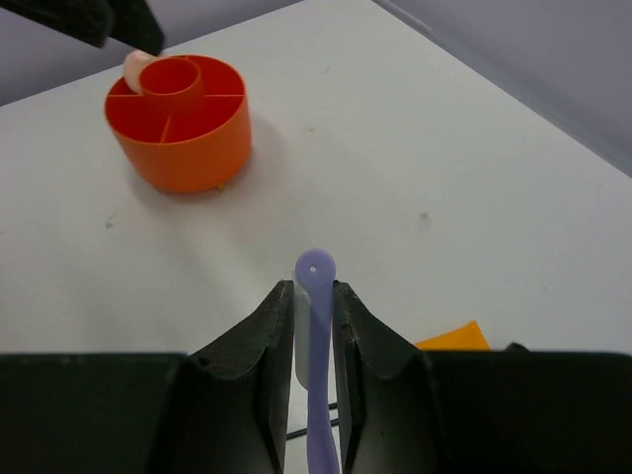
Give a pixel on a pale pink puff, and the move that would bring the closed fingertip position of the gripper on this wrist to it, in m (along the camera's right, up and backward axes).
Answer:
(135,65), offset (-0.191, 0.205, -0.268)

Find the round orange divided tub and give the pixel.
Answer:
(184,123)

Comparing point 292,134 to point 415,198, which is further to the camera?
point 292,134

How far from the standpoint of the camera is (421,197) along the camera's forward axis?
45.7 cm

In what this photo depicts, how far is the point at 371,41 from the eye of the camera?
631 mm

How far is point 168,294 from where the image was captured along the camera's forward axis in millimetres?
387

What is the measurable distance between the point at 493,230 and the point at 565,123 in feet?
0.833

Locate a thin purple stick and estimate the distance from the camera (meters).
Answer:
(317, 271), 0.147 meters

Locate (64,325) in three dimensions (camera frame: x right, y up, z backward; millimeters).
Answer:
(-237, -86, -368)

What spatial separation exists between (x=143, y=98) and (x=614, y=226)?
1.759 feet

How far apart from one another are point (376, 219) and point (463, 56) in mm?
383

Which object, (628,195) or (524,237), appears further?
(628,195)

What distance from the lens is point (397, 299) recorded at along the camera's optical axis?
15.20 inches

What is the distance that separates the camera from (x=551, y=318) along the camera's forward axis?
376mm

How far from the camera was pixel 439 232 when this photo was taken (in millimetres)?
430

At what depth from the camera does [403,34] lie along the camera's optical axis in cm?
64.4

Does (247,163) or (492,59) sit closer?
(247,163)

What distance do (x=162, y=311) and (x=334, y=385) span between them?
179 mm

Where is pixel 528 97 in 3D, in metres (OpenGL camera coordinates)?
(0.326, 0.209, -0.581)

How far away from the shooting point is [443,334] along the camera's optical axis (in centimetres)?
36.7
